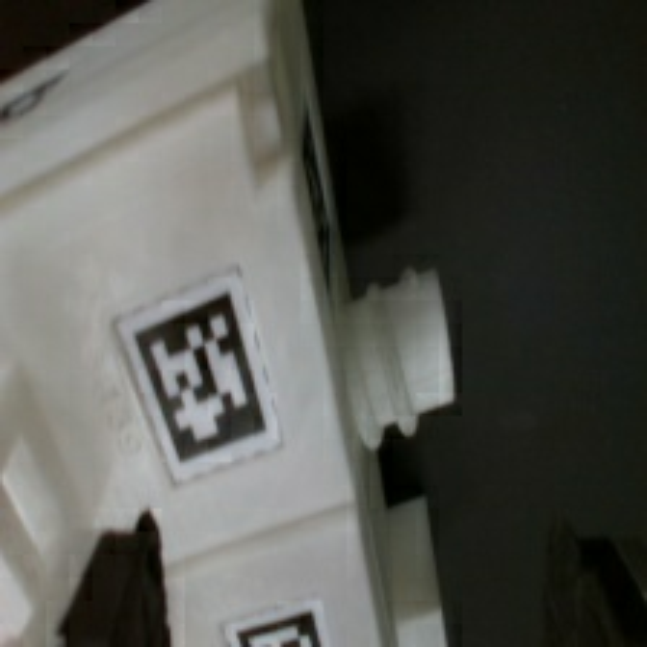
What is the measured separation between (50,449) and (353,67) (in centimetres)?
9.2

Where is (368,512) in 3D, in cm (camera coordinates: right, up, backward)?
(1.0, -2.7, -11.4)

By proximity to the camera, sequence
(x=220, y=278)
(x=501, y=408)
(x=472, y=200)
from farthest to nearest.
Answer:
1. (x=501, y=408)
2. (x=472, y=200)
3. (x=220, y=278)

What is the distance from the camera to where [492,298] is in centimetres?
15.1

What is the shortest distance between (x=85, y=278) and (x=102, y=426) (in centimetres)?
2.0

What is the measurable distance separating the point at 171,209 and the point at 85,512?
0.161ft

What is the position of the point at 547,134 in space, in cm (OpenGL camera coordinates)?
(6.4, 3.0, -13.5)

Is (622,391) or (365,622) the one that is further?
(622,391)

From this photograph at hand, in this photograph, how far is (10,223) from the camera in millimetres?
81

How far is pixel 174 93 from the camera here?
0.242 feet

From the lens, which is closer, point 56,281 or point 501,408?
point 56,281

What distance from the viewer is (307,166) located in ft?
0.322

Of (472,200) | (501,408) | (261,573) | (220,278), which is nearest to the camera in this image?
(220,278)

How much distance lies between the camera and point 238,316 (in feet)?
0.284

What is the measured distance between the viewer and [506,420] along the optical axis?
167mm

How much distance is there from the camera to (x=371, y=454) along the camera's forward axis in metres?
0.149

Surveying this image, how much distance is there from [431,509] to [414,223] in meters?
0.071

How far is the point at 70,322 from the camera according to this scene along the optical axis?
0.087 m

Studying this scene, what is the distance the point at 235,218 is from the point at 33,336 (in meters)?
0.043

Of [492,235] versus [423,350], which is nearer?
[423,350]

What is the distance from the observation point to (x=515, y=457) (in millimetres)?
172

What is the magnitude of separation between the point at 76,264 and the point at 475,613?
17.7 centimetres

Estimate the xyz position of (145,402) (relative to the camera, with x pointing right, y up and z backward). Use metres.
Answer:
(-0.037, -0.010, -0.093)
